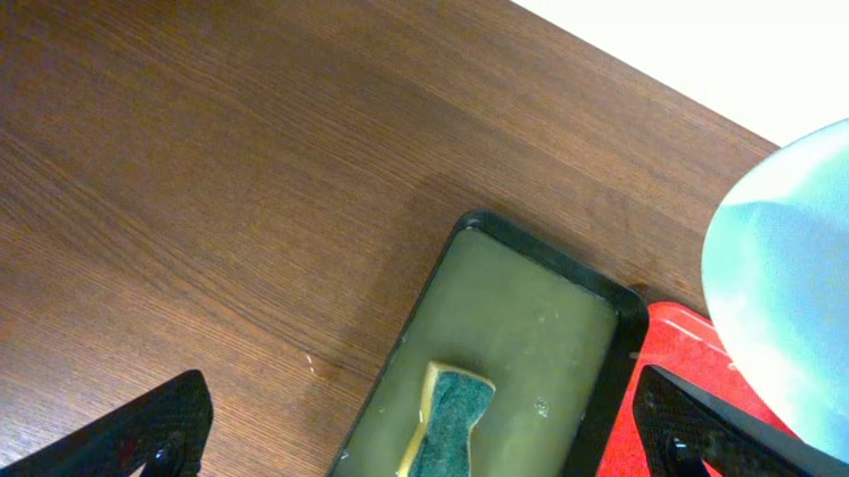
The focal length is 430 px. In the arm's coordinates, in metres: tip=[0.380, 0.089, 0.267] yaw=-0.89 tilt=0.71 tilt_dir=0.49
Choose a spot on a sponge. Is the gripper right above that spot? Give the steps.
Sponge: at (458, 392)
Where the gripper would land: (371, 356)
Offset right in the image ≈ 0.068 m
Offset up in the image ≈ -0.027 m
Image right, in the arm's axes = (cos(yaw), sin(yaw)) = (cos(-0.89), sin(-0.89)) = (0.629, -0.777)
Image up, in the arm's axes = (-sin(yaw), cos(yaw)) = (0.777, 0.629)
Move = offset right * image right + offset up * image up = 0.068 * (0.629, -0.777) + (-0.027) * (0.777, 0.629) = (0.022, -0.070) m
New position = tip + move = (0.380, 0.089) + (0.022, -0.070) = (0.402, 0.019) m
Distance to move = sqrt(0.022^2 + (-0.070)^2) = 0.073 m
Lined up (within 0.02 m)? 0.073 >= 0.02, so no
